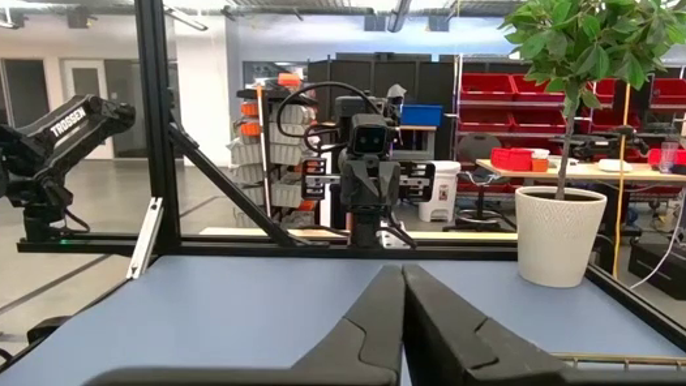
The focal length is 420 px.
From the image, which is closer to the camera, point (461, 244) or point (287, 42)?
point (461, 244)

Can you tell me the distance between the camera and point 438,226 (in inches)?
143.20

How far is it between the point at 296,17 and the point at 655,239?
14.508ft

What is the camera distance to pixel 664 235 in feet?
10.95

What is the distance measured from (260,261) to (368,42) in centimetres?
487.0

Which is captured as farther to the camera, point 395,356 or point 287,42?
point 287,42

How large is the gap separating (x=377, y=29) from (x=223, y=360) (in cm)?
517.8

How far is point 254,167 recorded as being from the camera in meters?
2.65

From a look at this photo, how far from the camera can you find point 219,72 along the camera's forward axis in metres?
5.16

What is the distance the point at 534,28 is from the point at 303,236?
1.679 ft

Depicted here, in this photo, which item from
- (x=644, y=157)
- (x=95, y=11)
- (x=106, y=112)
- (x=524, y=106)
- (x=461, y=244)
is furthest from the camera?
(x=95, y=11)

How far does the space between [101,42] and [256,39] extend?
5.741 ft

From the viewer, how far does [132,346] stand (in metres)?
0.45

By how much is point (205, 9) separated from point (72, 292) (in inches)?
148.26

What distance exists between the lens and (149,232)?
69.5 centimetres

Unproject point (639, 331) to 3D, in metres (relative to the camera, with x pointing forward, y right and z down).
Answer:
(0.487, 0.360, 0.168)

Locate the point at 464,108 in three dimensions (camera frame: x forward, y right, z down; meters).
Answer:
(3.679, 1.072, -0.736)

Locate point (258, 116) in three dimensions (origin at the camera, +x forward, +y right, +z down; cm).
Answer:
(257.6, -50.5, -45.9)

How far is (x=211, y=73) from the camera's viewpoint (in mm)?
5181

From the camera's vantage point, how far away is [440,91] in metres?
4.01

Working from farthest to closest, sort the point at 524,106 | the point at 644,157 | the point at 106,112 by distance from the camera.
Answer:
1. the point at 524,106
2. the point at 644,157
3. the point at 106,112

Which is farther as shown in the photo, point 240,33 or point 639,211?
point 240,33

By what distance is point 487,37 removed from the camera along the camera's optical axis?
496.3cm
